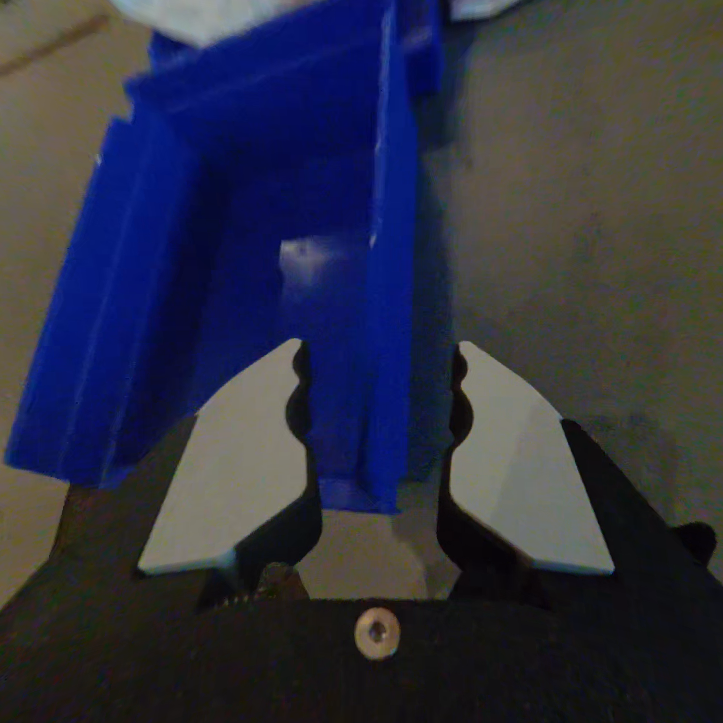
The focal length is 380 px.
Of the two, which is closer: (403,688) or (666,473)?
(403,688)

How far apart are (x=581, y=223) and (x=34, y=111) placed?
61.0 centimetres

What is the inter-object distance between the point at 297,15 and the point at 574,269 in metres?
0.229

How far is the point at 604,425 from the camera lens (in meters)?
0.196

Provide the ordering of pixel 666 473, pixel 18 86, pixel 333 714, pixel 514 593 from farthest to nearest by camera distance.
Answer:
pixel 18 86, pixel 666 473, pixel 514 593, pixel 333 714

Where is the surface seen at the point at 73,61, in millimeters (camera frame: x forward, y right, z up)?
(482, -336, 352)

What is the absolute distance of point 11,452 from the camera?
219 millimetres

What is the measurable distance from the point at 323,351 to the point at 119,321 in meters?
0.146

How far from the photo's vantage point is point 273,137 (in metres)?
0.323

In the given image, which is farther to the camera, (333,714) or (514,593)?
(514,593)

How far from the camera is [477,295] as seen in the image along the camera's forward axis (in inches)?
9.76

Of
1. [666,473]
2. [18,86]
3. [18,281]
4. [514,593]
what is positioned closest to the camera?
[514,593]

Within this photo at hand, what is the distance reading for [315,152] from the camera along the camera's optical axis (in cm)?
33.1

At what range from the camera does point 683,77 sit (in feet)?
0.774

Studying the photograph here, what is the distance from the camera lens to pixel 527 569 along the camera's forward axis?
59 mm

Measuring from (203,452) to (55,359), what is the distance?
0.225m

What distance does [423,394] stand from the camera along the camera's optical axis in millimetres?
242

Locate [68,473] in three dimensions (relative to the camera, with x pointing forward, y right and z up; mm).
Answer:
(242, -177, -69)

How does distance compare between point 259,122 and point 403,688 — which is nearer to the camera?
point 403,688

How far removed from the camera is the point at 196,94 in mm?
297

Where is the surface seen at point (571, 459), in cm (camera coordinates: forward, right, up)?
(7.8, 4.5, -2.1)

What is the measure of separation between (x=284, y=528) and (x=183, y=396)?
0.279m

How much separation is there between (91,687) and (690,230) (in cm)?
29.6
